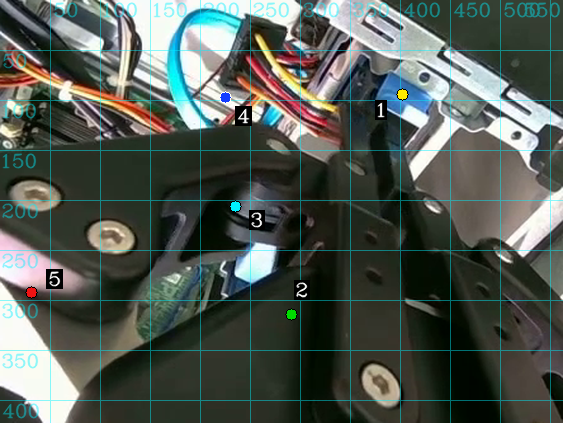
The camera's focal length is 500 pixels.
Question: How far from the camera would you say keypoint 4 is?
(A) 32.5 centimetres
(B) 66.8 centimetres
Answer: A

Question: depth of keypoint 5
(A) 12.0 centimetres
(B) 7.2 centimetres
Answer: B

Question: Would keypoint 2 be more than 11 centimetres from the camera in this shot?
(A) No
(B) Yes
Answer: A

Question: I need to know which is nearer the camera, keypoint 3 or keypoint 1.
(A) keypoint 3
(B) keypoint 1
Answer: A

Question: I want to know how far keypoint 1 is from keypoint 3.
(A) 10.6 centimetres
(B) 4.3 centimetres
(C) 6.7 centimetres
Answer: C

